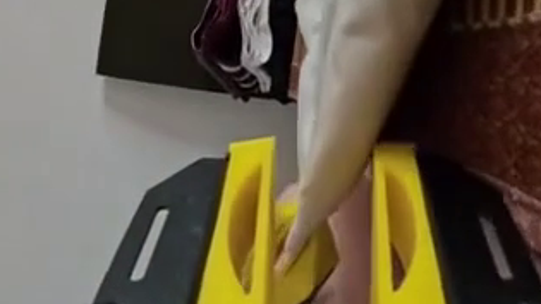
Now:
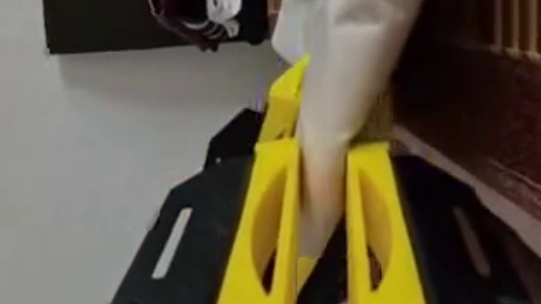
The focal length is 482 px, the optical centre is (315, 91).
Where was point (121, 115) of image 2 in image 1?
[149, 151]
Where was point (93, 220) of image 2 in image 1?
[101, 245]
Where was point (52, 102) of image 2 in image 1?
[88, 123]
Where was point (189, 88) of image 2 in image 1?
[221, 132]
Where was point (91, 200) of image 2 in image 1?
[104, 224]
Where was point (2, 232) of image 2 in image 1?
[12, 235]
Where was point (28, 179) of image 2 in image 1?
[49, 190]
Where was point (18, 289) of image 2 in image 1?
[12, 293]
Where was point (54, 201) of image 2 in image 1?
[68, 218]
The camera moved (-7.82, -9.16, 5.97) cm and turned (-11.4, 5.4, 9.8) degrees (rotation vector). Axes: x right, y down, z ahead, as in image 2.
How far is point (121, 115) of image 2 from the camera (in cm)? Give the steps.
Match in image 1: (149, 151)
Lens distortion: too large to triangulate
Depth ≈ 171.3 cm
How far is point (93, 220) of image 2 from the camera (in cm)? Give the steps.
Match in image 1: (101, 245)
Lens distortion: too large to triangulate
Depth ≈ 178.8 cm
